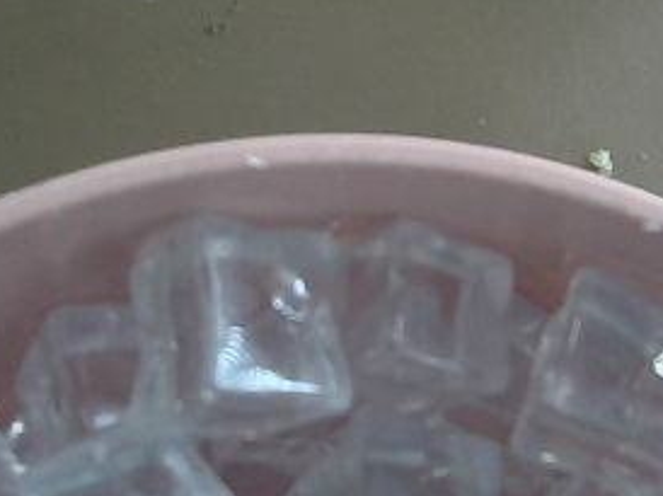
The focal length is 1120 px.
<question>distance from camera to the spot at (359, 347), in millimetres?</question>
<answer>About 180 millimetres</answer>
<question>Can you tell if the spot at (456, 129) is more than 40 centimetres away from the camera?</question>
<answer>No</answer>
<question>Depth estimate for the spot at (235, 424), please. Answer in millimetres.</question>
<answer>About 175 millimetres</answer>
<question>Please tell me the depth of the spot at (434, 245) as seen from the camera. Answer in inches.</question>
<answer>About 7.4 inches</answer>
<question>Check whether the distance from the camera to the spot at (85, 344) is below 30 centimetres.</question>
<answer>Yes</answer>
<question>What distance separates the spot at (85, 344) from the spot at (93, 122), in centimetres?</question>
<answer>About 5.8 centimetres</answer>
